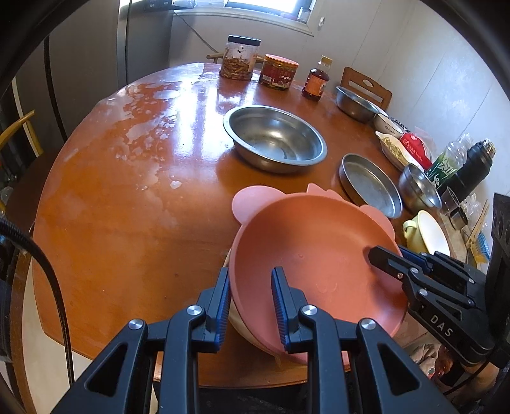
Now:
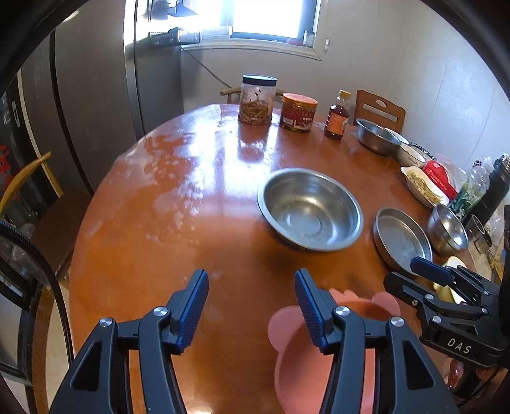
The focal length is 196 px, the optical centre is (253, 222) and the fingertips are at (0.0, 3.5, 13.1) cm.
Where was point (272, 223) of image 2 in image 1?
[236, 140]
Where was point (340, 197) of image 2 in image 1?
[304, 131]
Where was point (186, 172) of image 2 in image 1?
[162, 109]
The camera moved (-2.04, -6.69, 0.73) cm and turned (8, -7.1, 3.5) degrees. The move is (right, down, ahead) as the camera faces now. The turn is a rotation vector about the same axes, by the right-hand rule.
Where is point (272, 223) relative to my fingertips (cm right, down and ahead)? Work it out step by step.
Same point in image 1: (236, 140)
Lens distortion: too large to triangulate
Depth ≈ 21.2 cm
Right of the camera = (x − centre x) × depth ÷ focal length = (272 − 253) × 21.2 ÷ 196 = 2.1 cm
Down from the camera = (y − centre y) × depth ÷ focal length = (223 − 222) × 21.2 ÷ 196 = 0.1 cm
From the fingertips = (right, down, depth) − fingertips = (2.1, 0.1, 21.2) − (0.0, 3.5, 13.1) = (2.1, -3.4, 8.1) cm
Between the fingers? no
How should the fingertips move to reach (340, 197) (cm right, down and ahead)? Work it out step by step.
Same point in image 1: (304, 131)
Lens distortion: too large to triangulate
Depth ≈ 27.4 cm
Right of the camera ≈ 13.2 cm
Down from the camera ≈ -3.8 cm
From the fingertips = (right, down, depth) − fingertips = (13.2, -3.8, 27.4) − (0.0, 3.5, 13.1) = (13.2, -7.3, 14.3) cm
Between the fingers? no
